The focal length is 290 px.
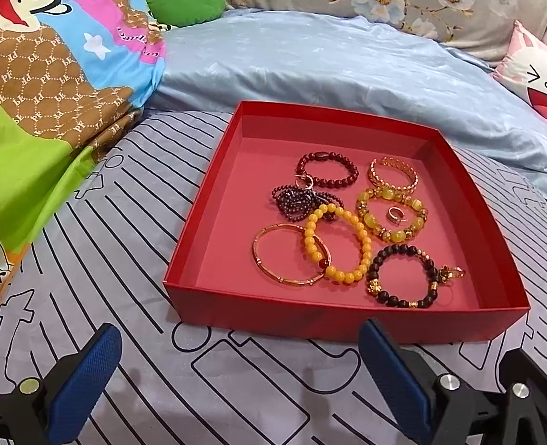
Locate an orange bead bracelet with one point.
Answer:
(337, 244)

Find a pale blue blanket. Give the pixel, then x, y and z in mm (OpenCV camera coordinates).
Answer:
(332, 66), at (117, -289, 483)

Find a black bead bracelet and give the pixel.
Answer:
(404, 275)

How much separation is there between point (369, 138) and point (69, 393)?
353mm

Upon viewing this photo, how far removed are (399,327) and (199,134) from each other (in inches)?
12.13

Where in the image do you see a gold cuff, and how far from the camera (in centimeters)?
(392, 170), 31.4 centimeters

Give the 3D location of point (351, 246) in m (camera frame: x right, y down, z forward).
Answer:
(0.064, 0.019, 0.233)

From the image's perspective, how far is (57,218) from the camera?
0.236 meters

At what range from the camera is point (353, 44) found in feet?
2.184

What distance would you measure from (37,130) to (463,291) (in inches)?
19.30

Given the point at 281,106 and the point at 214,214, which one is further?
the point at 281,106

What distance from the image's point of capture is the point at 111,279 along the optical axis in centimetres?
19.6

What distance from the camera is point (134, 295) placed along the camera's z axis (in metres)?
0.189

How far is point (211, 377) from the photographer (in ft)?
0.511

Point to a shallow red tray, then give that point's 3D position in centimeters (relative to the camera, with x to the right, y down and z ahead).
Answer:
[218,194], at (-4.7, -2.4, 24.8)

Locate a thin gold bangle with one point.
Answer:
(287, 256)

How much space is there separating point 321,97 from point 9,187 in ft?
1.489

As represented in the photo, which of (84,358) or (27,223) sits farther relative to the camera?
(27,223)

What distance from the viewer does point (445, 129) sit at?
0.439m

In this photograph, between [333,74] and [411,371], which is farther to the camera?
[333,74]

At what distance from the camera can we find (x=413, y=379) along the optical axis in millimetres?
71

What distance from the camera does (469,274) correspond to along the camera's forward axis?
21.6 centimetres

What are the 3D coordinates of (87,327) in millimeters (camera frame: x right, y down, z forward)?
(-129, 73, 166)
